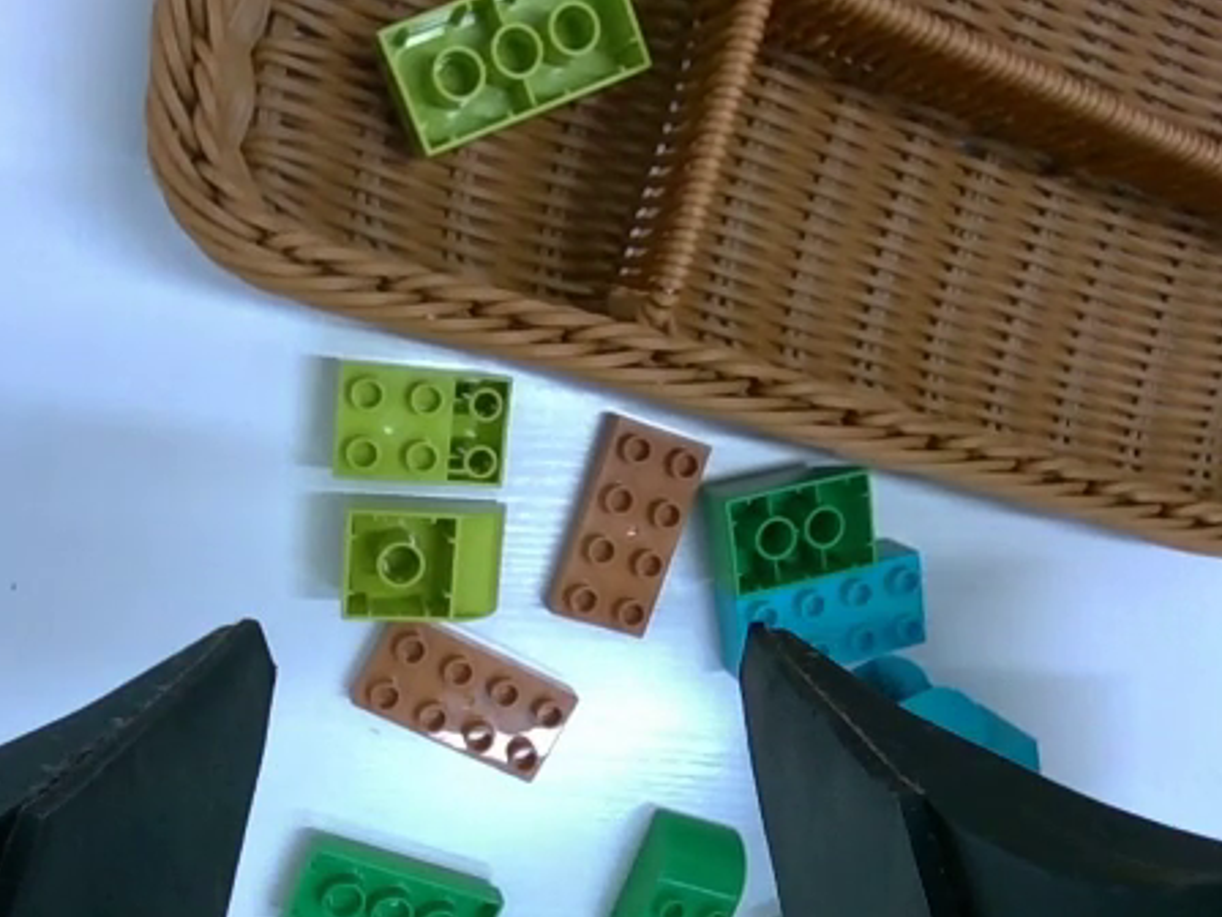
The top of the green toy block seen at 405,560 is 21 mm above the table.
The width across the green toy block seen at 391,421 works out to 30 mm.
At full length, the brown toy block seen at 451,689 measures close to 64 mm.
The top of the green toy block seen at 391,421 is 21 mm above the table.
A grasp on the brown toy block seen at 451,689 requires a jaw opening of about 33 mm.
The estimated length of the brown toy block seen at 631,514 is 61 mm.
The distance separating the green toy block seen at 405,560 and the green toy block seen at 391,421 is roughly 41 mm.
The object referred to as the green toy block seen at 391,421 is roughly 48 mm long.
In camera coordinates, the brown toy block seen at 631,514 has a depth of 323 mm.
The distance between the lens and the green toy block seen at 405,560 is 306 mm.
